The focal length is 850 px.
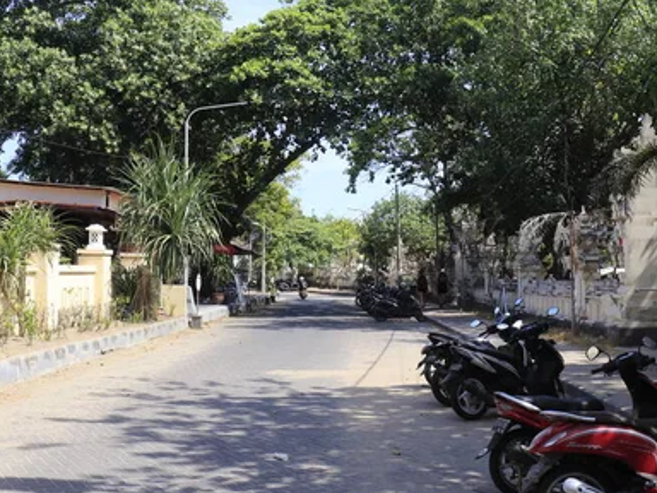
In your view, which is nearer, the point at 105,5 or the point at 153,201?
the point at 153,201

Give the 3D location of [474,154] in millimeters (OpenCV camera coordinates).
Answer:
(4377, -2743, 25380)

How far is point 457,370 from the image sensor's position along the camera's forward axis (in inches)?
377

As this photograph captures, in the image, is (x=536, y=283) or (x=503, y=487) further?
(x=536, y=283)

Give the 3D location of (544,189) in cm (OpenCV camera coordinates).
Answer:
(664, -176, 2611)

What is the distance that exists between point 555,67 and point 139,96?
14745mm

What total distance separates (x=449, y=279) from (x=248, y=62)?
54.8 ft

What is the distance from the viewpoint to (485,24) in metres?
27.1

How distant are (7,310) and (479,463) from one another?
379 inches

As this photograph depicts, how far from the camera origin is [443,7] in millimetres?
27912

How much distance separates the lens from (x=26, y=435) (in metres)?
8.37

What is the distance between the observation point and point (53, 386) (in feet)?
39.2

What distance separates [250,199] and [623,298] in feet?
69.0

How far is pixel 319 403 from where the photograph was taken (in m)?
10.7

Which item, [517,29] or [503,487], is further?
[517,29]

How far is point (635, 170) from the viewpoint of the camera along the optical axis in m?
15.3

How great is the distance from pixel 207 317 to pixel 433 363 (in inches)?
672

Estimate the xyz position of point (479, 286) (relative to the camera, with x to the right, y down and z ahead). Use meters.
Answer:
(5.93, 1.57, 33.44)

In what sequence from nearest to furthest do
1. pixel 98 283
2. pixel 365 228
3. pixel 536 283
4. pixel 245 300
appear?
pixel 98 283, pixel 536 283, pixel 245 300, pixel 365 228

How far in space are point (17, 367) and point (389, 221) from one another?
55.1 metres

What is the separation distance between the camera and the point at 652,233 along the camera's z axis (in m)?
16.3

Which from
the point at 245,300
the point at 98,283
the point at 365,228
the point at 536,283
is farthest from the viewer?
the point at 365,228

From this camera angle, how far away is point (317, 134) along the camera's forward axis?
31.1m
